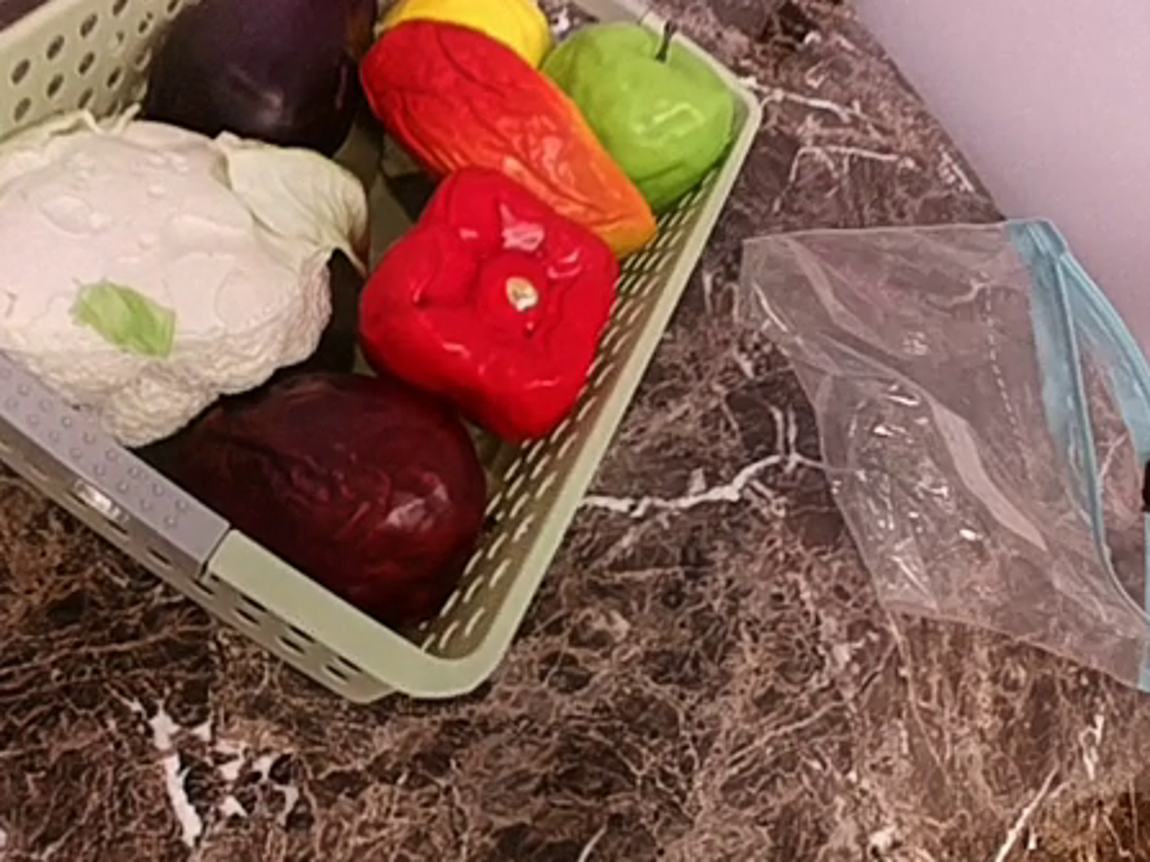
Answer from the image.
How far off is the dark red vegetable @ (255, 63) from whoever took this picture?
247 mm
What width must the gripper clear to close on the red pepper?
62 mm
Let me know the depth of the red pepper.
238 mm
